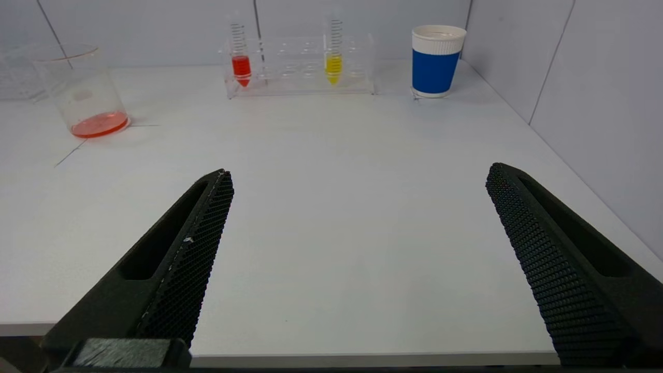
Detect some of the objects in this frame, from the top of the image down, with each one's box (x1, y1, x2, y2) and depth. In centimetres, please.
test tube: [324, 11, 343, 85]; 48.9 cm
test tube: [230, 16, 252, 87]; 52.4 cm
blue paper cup: [412, 25, 466, 98]; 46.6 cm
clear test tube rack: [220, 34, 375, 99]; 65.8 cm
clear plastic cup: [31, 44, 131, 138]; 41.7 cm

